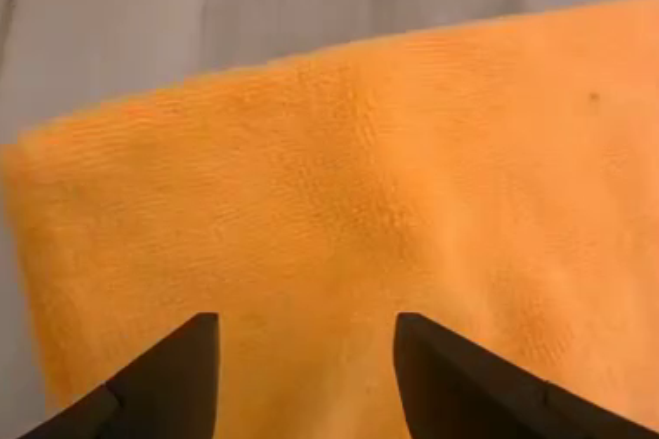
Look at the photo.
Prompt: How big is the gap between the gripper tips and the orange towel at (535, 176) in mm?
Response: Around 85 millimetres to the orange towel.

